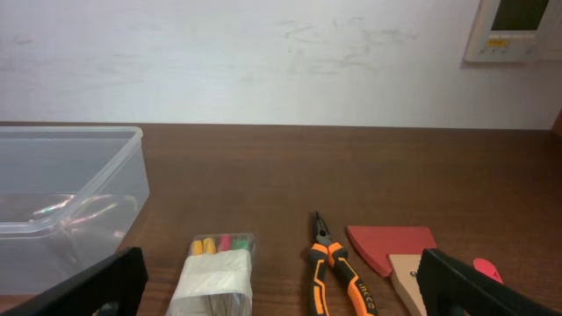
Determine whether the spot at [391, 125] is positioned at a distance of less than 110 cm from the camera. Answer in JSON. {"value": true}
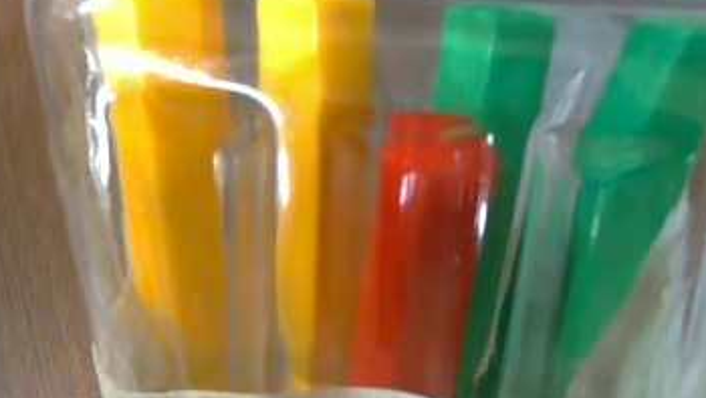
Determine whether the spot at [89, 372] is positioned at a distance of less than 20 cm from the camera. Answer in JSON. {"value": false}
